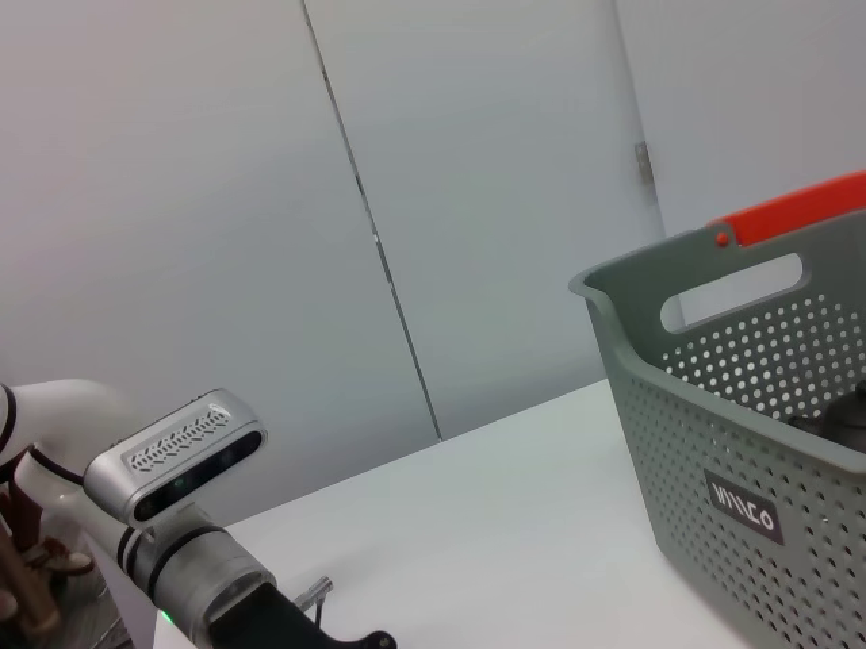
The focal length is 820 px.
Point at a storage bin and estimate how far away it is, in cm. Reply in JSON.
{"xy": [758, 448], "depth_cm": 35.3}
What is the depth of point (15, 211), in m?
0.816
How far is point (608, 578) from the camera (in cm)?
53.8
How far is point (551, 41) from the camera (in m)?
0.843
